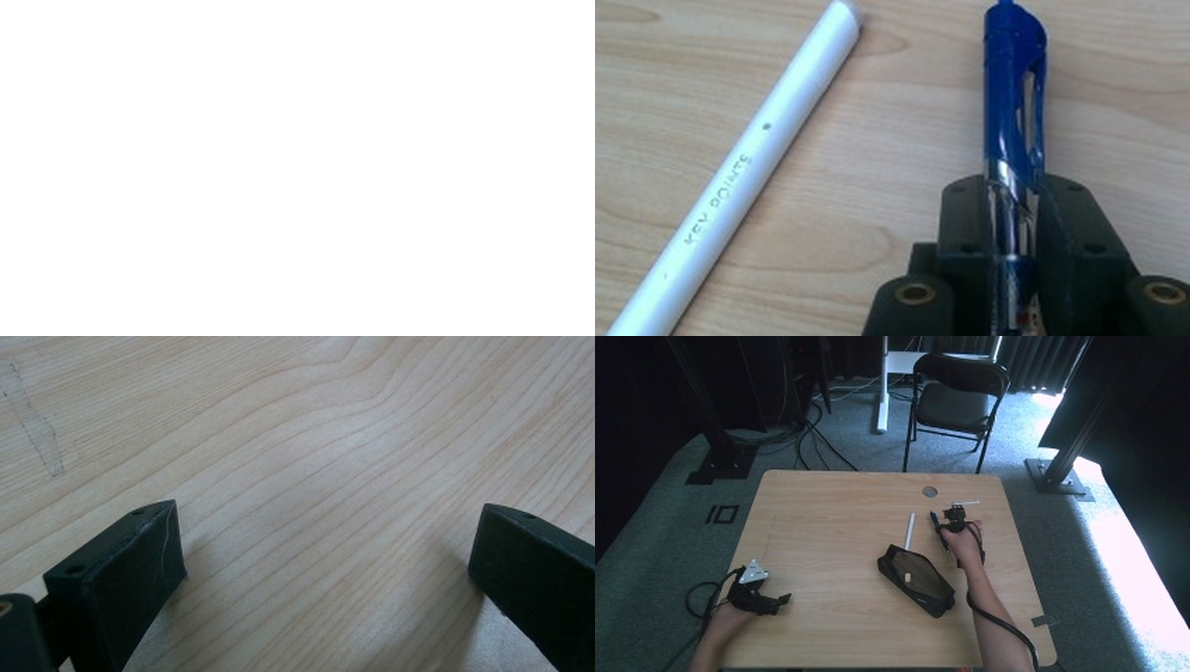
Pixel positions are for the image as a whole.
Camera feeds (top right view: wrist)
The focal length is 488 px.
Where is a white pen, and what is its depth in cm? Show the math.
Location: (708, 225)
Edge pixels: (681, 226), (718, 252)
Size in pixels = √((718 − 681)² + (252 − 226)²) = 45 px
True size ≈ 1.1 cm
Distance = focal length × true size ÷ size in pixels = 488 × 1.1 ÷ 45 = 11.9 cm
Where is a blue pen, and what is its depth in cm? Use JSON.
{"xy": [1012, 106], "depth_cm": 10.5}
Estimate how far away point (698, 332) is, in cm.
13.2
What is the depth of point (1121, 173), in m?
0.13
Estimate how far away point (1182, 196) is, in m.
0.12
